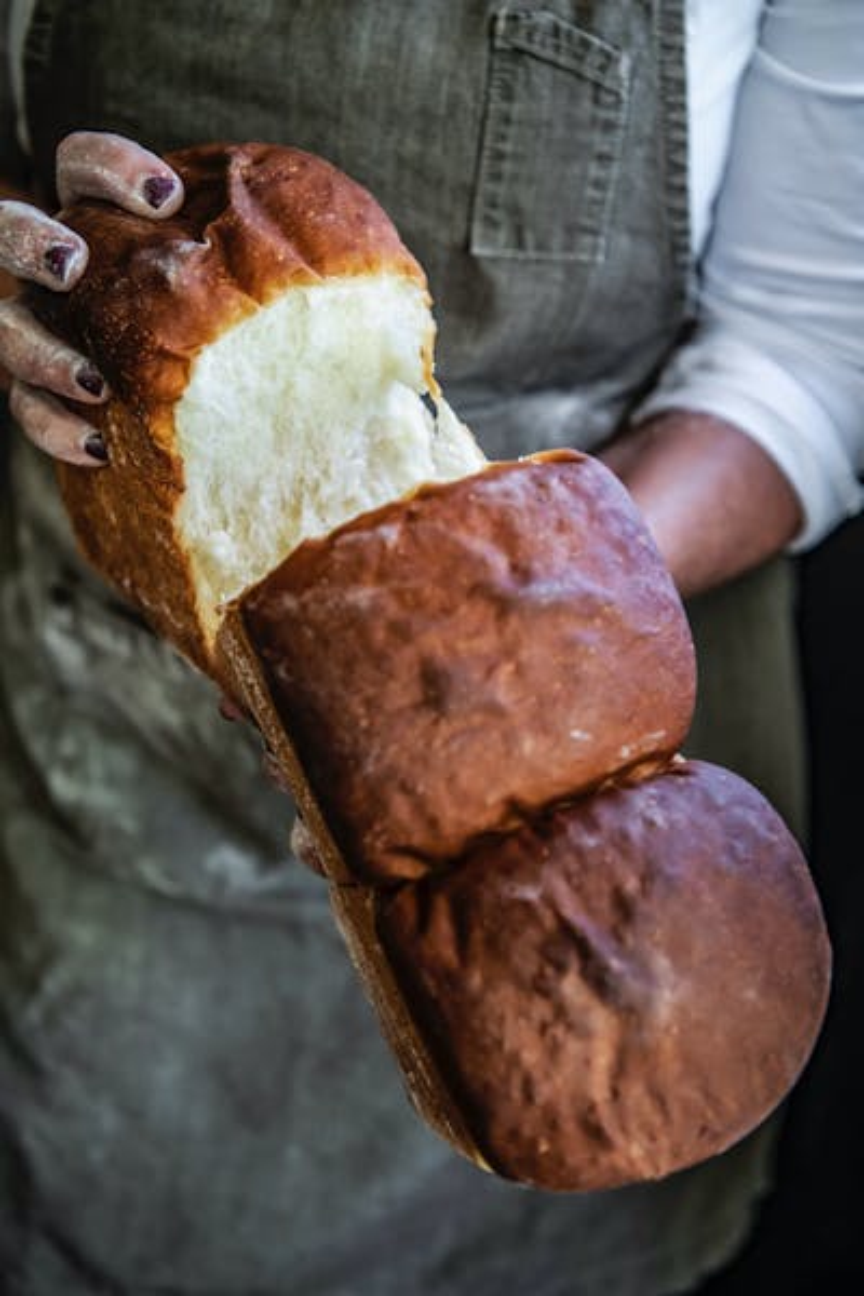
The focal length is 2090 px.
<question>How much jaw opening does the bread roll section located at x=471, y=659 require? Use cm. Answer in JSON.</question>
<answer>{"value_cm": 9.8}</answer>
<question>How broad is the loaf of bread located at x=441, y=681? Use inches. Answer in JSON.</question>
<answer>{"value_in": 4.1}</answer>
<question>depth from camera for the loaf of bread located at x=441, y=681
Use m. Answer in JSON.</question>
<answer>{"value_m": 0.497}</answer>
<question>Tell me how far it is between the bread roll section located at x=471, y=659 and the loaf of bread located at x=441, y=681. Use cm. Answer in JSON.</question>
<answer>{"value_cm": 0.9}</answer>
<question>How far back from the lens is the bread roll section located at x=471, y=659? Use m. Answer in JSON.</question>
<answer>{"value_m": 0.499}</answer>
